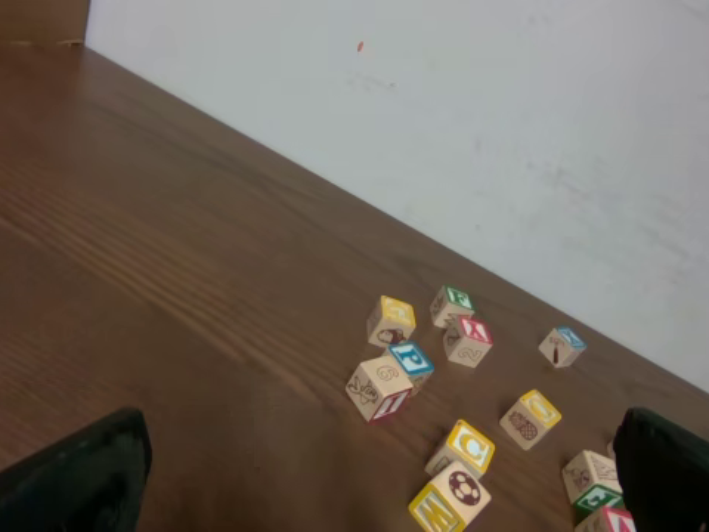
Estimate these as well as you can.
Between the surface at (232, 478) and the surface at (333, 322), the one closer to the camera is the surface at (232, 478).
Between the surface at (449, 324) and the surface at (203, 433), the one closer to the camera is the surface at (203, 433).
Between the surface at (652, 442) and the surface at (405, 27), the one closer to the camera is the surface at (652, 442).
As the crow flies, the surface at (333, 322) to the surface at (405, 27) is 35 cm.
Measured from the camera, the surface at (641, 426) is 8 cm away.
The segment joining the surface at (449, 324) and the surface at (203, 433) has a length of 26 cm.
